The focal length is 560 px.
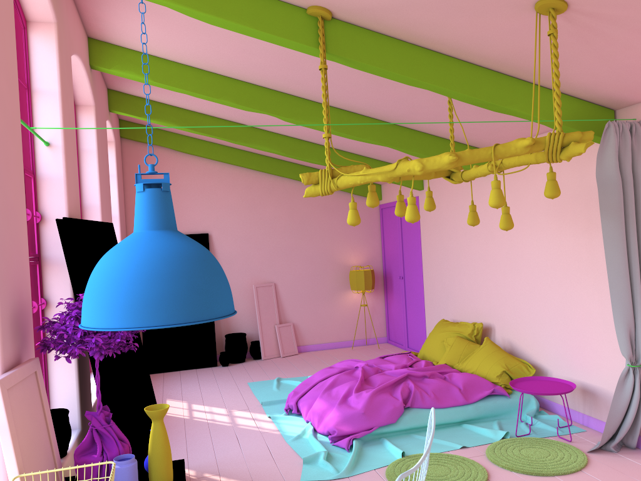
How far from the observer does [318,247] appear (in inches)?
394

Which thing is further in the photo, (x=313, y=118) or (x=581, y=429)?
(x=313, y=118)

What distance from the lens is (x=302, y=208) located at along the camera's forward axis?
32.6ft

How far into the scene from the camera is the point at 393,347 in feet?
32.5

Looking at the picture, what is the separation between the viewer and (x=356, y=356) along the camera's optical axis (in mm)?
9325

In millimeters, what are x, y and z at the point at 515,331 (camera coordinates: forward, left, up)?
(6446, -2264, -983)

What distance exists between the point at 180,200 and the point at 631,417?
284 inches

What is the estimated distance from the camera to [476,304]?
723 centimetres

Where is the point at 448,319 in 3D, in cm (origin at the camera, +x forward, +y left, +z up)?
(800, -184, -104)

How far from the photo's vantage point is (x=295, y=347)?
9722mm

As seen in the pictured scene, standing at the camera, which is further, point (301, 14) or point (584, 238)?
point (584, 238)

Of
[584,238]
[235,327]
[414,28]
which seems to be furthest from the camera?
[235,327]

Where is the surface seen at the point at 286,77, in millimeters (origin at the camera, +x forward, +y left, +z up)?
(5617, 345, 1715)

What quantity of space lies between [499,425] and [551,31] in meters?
3.73

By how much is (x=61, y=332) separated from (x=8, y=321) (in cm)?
21

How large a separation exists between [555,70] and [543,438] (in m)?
3.40

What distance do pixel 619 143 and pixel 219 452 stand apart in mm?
4458

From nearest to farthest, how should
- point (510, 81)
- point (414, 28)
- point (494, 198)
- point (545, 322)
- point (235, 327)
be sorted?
point (494, 198) → point (414, 28) → point (510, 81) → point (545, 322) → point (235, 327)

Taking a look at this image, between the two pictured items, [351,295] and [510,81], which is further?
[351,295]

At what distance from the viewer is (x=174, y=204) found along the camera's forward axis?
9.36 m

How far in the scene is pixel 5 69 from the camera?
2512 millimetres

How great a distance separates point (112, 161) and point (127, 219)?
1.32 m

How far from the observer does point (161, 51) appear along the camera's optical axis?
558 cm
